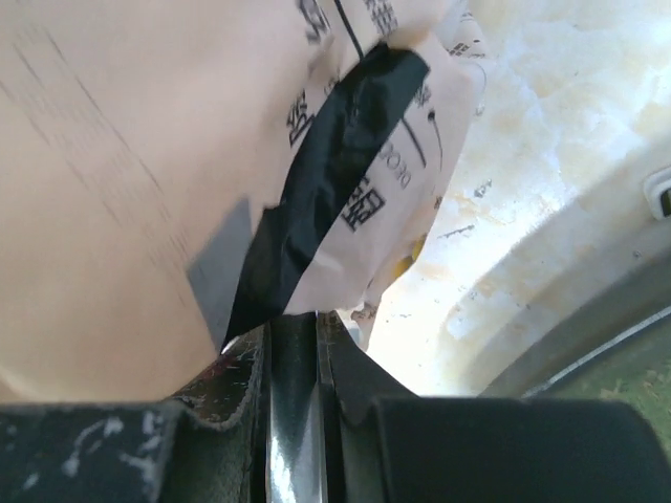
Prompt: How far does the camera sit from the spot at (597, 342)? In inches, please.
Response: ~7.0 inches

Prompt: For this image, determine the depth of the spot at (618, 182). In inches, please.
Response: ~8.4 inches

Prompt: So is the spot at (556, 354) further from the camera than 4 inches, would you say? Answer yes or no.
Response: yes

